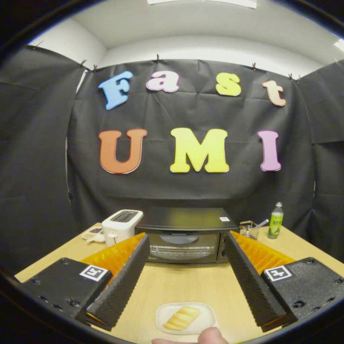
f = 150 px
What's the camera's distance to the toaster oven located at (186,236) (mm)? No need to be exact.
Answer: 421 millimetres.
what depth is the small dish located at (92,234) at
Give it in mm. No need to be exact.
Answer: 614 millimetres.
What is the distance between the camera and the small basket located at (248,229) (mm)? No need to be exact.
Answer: 562 millimetres.
